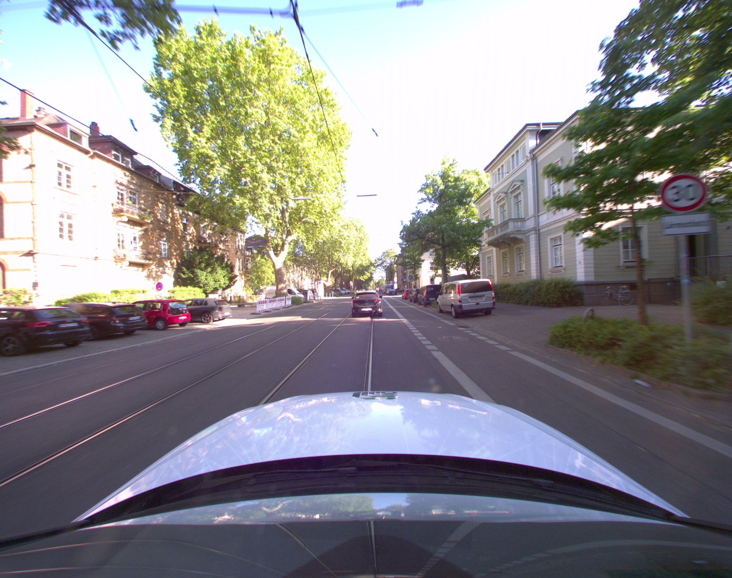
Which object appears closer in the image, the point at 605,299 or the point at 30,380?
the point at 30,380

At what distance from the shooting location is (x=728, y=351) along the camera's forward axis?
13.1ft

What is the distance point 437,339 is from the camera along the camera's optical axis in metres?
8.22

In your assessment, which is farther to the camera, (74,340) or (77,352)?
(74,340)

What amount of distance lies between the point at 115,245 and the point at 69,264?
396 centimetres

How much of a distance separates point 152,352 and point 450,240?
716 inches

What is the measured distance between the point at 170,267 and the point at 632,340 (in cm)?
3712

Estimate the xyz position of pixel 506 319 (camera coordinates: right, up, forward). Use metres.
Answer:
(5.75, -1.36, 11.64)

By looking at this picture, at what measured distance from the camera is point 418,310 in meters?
18.9

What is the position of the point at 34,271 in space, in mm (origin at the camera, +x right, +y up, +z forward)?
(-19247, 903, 15647)

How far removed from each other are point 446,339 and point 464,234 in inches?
491

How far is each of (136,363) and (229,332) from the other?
4885mm

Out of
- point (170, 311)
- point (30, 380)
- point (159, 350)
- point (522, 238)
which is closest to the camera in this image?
point (30, 380)

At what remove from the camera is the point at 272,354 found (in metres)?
6.80

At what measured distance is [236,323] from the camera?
51.9 feet

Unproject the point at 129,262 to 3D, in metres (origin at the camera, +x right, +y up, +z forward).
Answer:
(-21.86, 2.23, 24.75)

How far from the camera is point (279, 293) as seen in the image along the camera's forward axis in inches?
1277

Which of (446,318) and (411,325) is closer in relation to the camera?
(411,325)

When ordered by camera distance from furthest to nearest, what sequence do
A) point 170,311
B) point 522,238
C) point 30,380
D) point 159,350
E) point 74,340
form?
point 522,238 > point 170,311 > point 74,340 > point 159,350 > point 30,380

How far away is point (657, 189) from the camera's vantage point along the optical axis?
4.34 m

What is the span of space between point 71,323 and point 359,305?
10.7m

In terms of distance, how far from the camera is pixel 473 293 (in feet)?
43.2

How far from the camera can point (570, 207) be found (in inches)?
242
